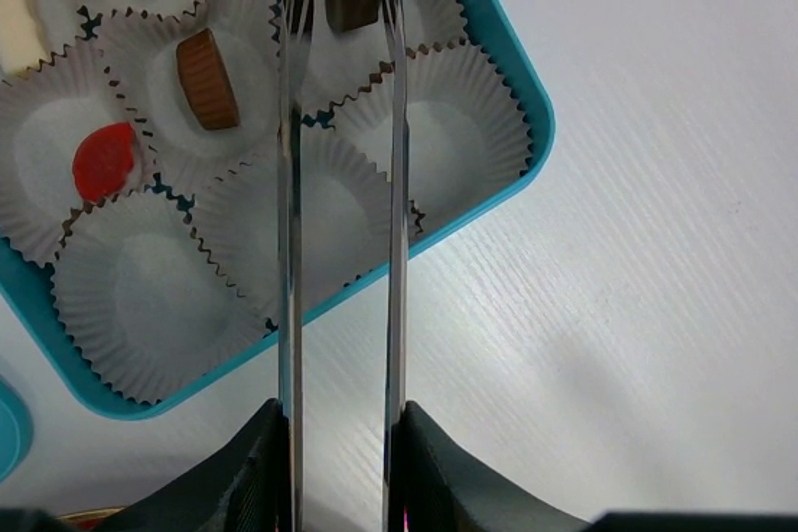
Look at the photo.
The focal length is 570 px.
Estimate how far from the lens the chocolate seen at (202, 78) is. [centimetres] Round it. 21
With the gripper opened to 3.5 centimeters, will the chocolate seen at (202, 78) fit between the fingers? Yes.
